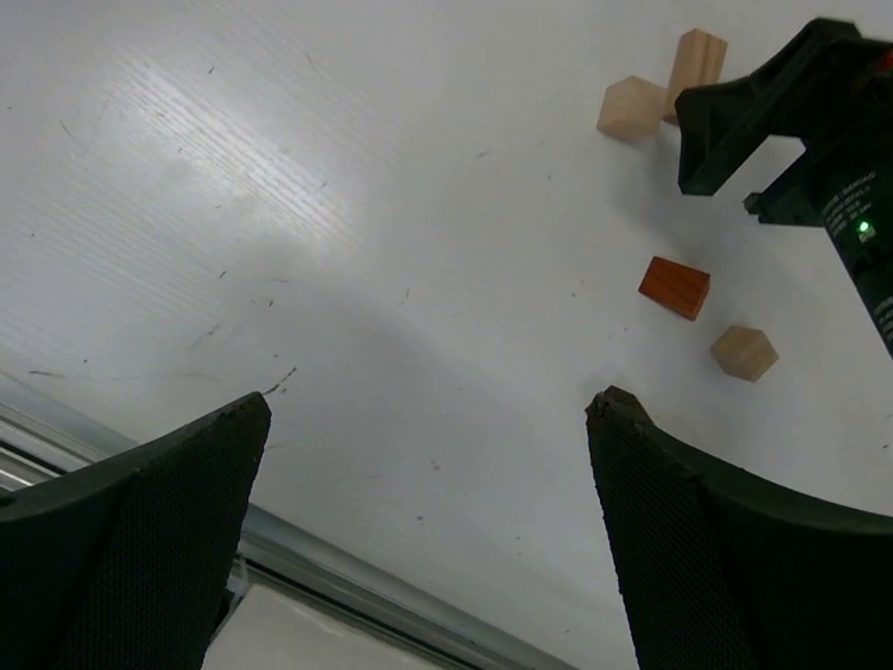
With the gripper held still, toward which side of the image should the tan cube seen at (634, 101) be moved to come in line with it?
=> left
Which sideways move, left or right, gets the gripper away from the brown block seen at (680, 286)?
=> left
To get to the tan cube seen at (634, 101), what vertical direction in the photo does the brown block seen at (680, 286) need to move in?
=> up
